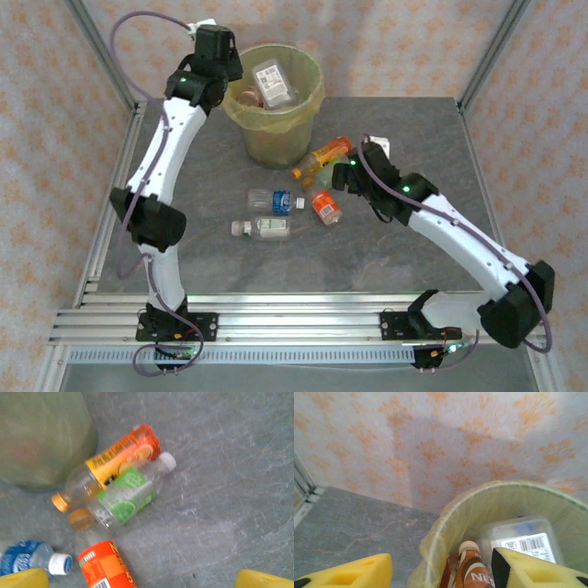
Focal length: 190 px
**Question:** gripper cam: up or down to line up with the orange-label bottle near 122,454? Answer in a sentence.
**Answer:** To point right at the orange-label bottle near 122,454, the image-frame shift for the gripper is up.

**Question:** Which way to the orange-label bottle near 122,454 from the tool tip, left or right? Answer in a sentence.
**Answer:** The lateral correction needed for the orange-label bottle near 122,454 is to the left.

**Question:** Sideways distance, fingertips to the red-orange bottle near 108,576? Roughly is fine. Answer in a sentence.
**Answer:** The sideways correction needed to align the end effector with the red-orange bottle near 108,576 is 4 cm left.

**Question:** From this vantage point, how far off is the blue-label bottle near 25,559? Roughly is fine. Answer in a sentence.
**Answer:** The blue-label bottle near 25,559 appears at a camera distance of 26 cm.

**Question:** fingers to the green-label bottle near 127,493 how far
Roughly is fine. Answer in a sentence.
**Answer:** Measured from the fingertips, the green-label bottle near 127,493 is 20 cm away.

